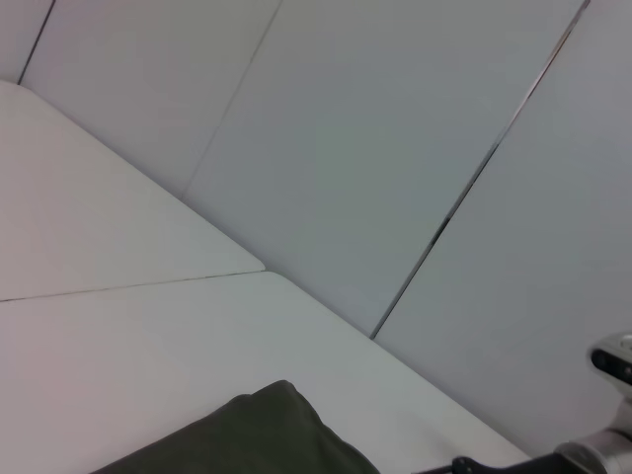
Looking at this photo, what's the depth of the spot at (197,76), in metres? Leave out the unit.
0.948

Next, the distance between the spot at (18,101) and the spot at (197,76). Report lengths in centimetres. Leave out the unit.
30.3

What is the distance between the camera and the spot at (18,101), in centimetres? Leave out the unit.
98.8

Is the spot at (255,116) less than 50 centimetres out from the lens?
no

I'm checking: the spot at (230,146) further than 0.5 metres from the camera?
yes

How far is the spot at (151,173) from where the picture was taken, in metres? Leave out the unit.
0.990

